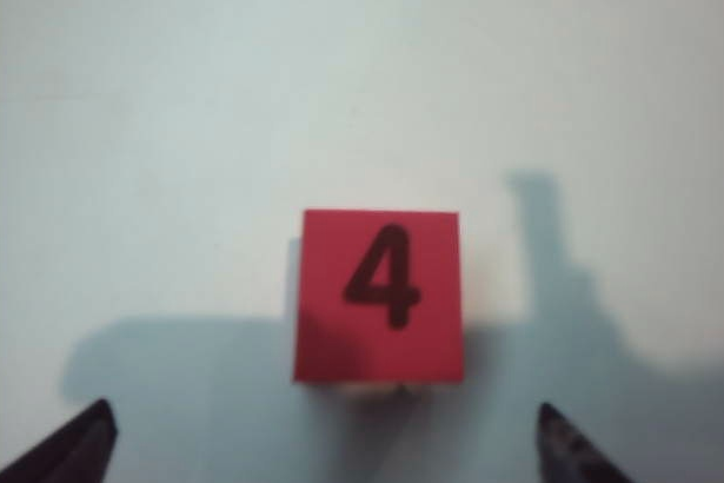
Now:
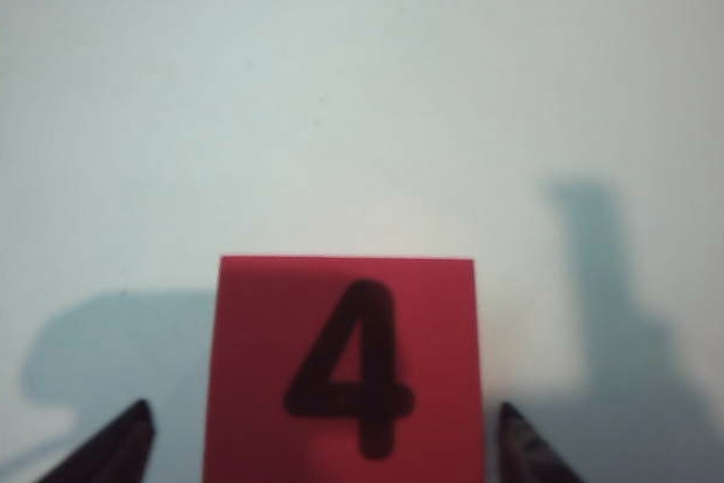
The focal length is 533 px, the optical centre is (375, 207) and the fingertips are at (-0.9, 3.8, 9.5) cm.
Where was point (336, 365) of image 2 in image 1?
[374, 274]
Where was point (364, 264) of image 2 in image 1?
[391, 214]
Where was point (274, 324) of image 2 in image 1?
[337, 249]
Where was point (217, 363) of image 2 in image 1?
[303, 272]
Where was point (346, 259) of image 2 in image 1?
[381, 211]
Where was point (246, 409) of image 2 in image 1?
[321, 299]
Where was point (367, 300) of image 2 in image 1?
[393, 236]
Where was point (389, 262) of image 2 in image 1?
[407, 213]
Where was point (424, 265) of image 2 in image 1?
[428, 216]
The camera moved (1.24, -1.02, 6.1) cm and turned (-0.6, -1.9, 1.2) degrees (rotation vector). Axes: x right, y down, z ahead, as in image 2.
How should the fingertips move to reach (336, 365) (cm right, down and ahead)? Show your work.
Match in image 1: (374, 274)
Lens distortion: small
With the camera's turn undone = (374, 274) rotated by (0.6, 1.9, -1.2) degrees = (393, 268)
Parallax in y = 268 - 365 = -97 px
Pixels from centre = 268 - 207 = 61 px
Depth = (focal length · move down - pixels from centre · move ahead) / parallax = (533 · (-1.02) - 61 · 6.1) / (-97) = (-543.66 - 372.1) / (-97) = -915.76 / (-97) = 9.4 cm
Right of the camera = (x - centre x) · depth / focal length = (336 - 375) · 9.4 / 533 = -0.7 cm
Down from the camera = (y - centre y) · depth / focal length = (365 - 207) · 9.4 / 533 = 2.8 cm
Offset = (right, down, depth) - fingertips = (-0.7, 2.8, 9.4) - (-0.9, 3.8, 9.5) = (0.2, -1.0, -0.1) cm
Is that point where the fingertips would close? yes
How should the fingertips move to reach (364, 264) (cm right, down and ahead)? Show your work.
Match in image 1: (391, 214)
Lens distortion: small
With the camera's turn undone = (391, 214) rotated by (0.6, 1.9, -1.2) degrees = (409, 208)
Parallax in y = 208 - 264 = -56 px
Pixels from centre = 208 - 207 = 1 px
Depth = (focal length · move down - pixels from centre · move ahead) / parallax = (533 · (-1.02) - 1 · 6.1) / (-56) = (-543.66 - 6.1) / (-56) = -549.76 / (-56) = 9.8 cm
Right of the camera = (x - centre x) · depth / focal length = (364 - 375) · 9.8 / 533 = -0.2 cm
Down from the camera = (y - centre y) · depth / focal length = (264 - 207) · 9.8 / 533 = 1.0 cm
Offset = (right, down, depth) - fingertips = (-0.2, 1.0, 9.8) - (-0.9, 3.8, 9.5) = (0.7, -2.8, 0.3) cm
Is that point where the fingertips would close? no
